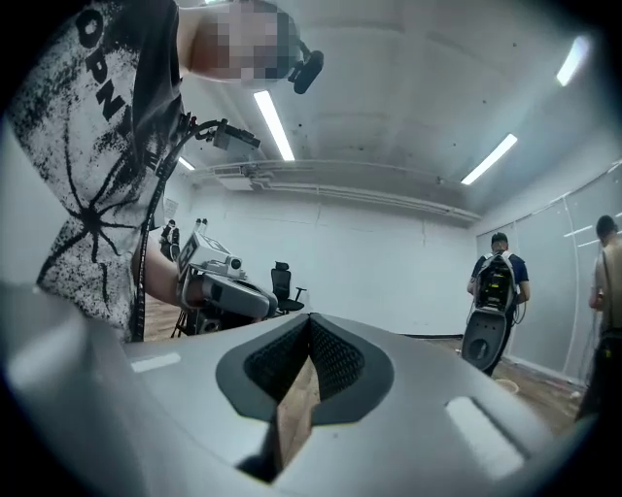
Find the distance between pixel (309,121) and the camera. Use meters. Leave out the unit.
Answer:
2.380
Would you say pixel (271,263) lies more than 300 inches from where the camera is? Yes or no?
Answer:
No.
